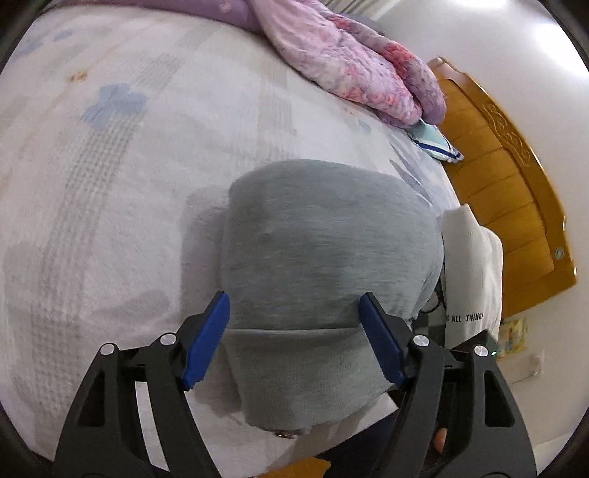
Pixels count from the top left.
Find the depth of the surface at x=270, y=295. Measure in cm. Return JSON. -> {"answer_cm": 13.0}
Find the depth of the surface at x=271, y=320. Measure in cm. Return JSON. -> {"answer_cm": 12.6}
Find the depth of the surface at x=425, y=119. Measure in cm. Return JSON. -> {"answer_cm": 80.4}
